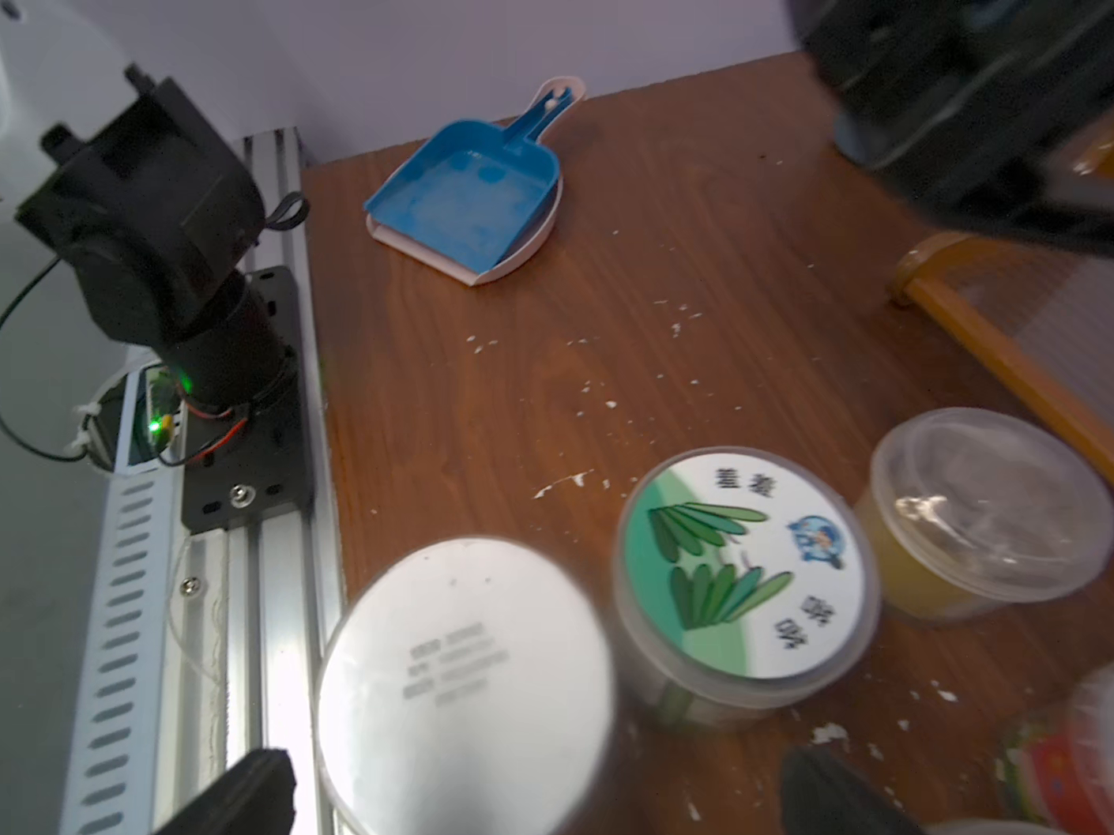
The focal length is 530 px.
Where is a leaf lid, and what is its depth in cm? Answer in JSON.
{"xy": [743, 566], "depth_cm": 18.0}
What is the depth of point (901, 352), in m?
0.340
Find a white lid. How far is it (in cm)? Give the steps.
Location: (464, 697)
Edge pixels: (321, 677), (611, 734)
Size in the image = sqrt((611 - 321)^2 + (734 - 677)^2) = 296 px
Actual size: about 8.1 cm
Depth = focal length * actual size / size in the image = 530 * 8.1 / 296 = 14.5 cm
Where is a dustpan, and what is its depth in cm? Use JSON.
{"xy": [464, 196], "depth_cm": 43.4}
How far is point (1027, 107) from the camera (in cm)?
8.8
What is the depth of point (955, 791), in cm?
21.8
